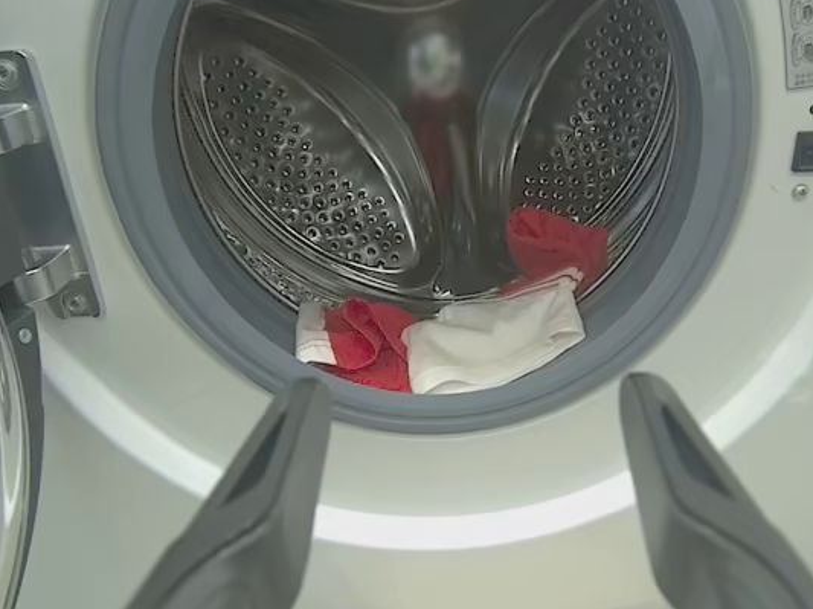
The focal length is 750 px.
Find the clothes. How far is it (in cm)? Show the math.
Pixel: (462, 333)
Opposite edges: (407, 364), (578, 315)
Size in pixels = sqrt((578 - 407)^2 + (364 - 315)^2) = 178 px
Actual size: about 10.8 cm
Distance from the camera = focal length * actual size / size in pixels = 750 * 10.8 / 178 = 45.5 cm
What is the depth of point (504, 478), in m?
0.480
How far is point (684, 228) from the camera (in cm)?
41.1
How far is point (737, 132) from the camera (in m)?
0.387
